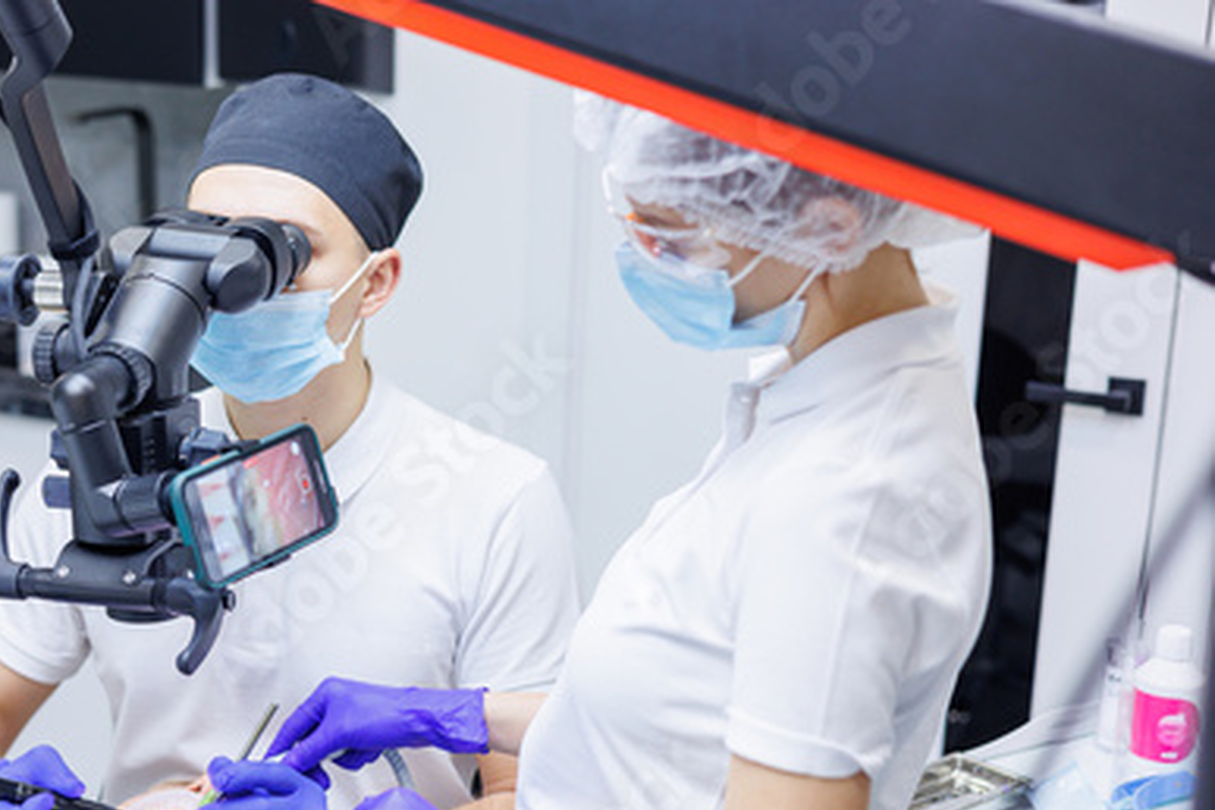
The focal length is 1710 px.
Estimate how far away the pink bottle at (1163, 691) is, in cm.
165.6
